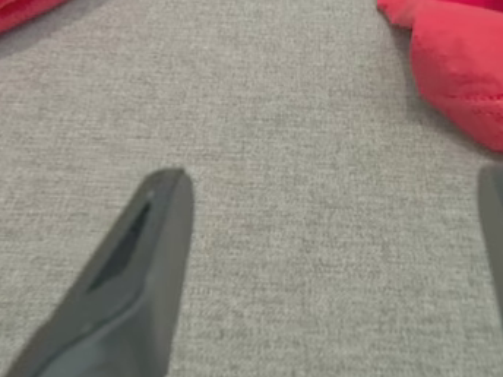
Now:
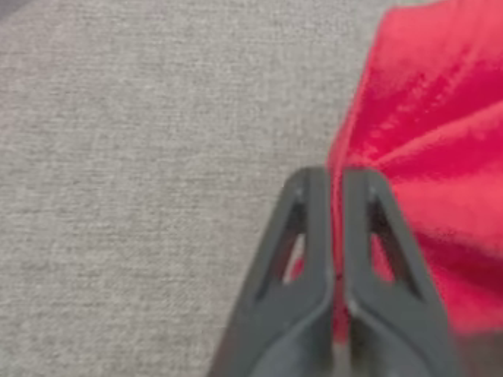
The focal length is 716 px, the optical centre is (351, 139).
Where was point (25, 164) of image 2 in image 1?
[135, 105]
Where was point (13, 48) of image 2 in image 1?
[117, 23]
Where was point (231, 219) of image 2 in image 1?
[299, 147]
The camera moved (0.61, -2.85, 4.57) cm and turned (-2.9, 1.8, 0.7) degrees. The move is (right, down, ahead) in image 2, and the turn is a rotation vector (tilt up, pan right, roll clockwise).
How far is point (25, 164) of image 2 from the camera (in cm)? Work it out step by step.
In image 1: (135, 105)
Lens distortion: small
With the camera's turn undone = (135, 105) rotated by (2.9, -1.8, -0.7) degrees = (109, 71)
Parallax in y = 71 − 164 = -93 px
Pixels from centre = 71 − 139 = -68 px
Depth = (focal length × move down − pixels from centre × move ahead) / parallax = (716 × (-2.85) − (-68) × 4.57) / (-93) = (-2040.6 − (-310.76)) / (-93) = -1729.84 / (-93) = 18.6 cm
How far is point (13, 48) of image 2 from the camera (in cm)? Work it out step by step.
In image 1: (117, 23)
Lens distortion: small
With the camera's turn undone = (117, 23) rotated by (2.9, -1.8, -0.7) degrees = (88, -13)
Parallax in x = 88 − 13 = 75 px
Pixels from centre = 88 − 351 = -263 px
Depth = (focal length × move right − pixels from centre × move ahead) / parallax = (716 × 0.61 − (-263) × 4.57) / 75 = (436.76 − (-1201.91)) / 75 = 1638.67 / 75 = 21.8 cm
